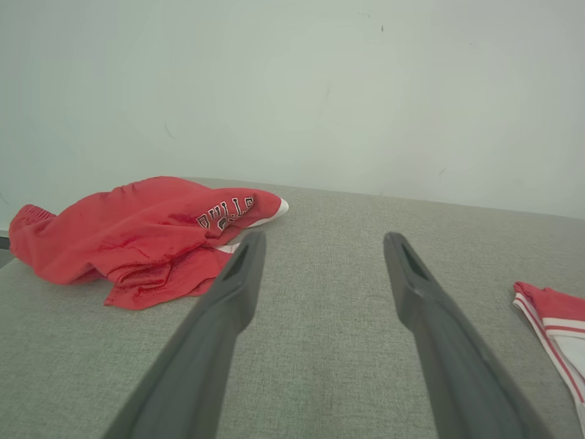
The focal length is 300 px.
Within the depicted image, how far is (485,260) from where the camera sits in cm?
31.0

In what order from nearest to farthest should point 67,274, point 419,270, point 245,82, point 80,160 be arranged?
1. point 419,270
2. point 67,274
3. point 245,82
4. point 80,160

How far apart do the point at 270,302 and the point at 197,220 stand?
0.336 ft

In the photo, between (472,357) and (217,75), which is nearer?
(472,357)

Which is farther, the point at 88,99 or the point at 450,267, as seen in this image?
the point at 88,99

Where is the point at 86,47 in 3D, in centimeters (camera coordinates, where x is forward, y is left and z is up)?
(56.4, 39.1, 32.7)

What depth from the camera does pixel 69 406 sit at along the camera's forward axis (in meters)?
0.188

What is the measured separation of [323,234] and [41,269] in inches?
10.13

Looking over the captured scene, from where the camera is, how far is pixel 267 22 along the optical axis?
1.686 ft

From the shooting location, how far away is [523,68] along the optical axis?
505mm

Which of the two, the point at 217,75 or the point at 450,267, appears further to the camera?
the point at 217,75

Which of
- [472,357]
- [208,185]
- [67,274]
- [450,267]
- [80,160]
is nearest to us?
[472,357]

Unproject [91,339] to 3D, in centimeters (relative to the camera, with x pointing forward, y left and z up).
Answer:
(22.6, 14.7, -8.8)

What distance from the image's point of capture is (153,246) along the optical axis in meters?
0.256

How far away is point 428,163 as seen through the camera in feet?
1.995

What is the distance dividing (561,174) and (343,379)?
0.703m

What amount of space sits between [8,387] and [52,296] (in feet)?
0.264

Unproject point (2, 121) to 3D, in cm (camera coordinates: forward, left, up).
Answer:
(65.2, 63.0, 21.4)

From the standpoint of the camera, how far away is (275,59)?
0.540 meters

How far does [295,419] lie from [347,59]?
54.7cm

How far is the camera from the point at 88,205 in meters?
0.315

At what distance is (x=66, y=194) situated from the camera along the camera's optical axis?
2.373 ft

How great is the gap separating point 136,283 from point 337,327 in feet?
0.539
